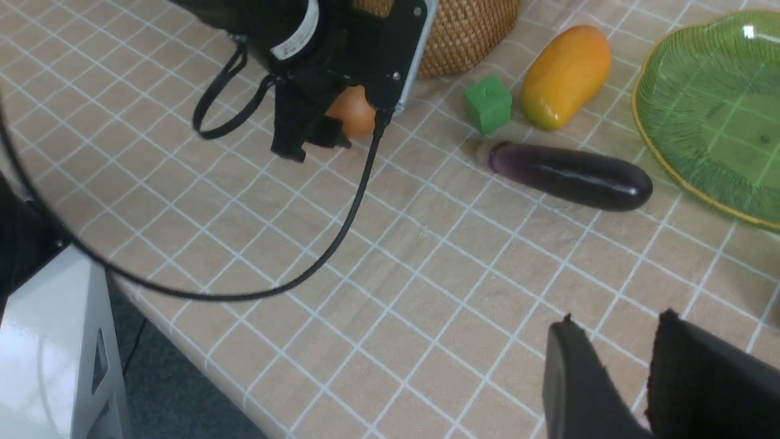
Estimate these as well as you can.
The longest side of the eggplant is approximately 16 centimeters.
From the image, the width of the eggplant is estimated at 4 centimeters.
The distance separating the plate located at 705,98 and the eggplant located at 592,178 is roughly 18 centimeters.
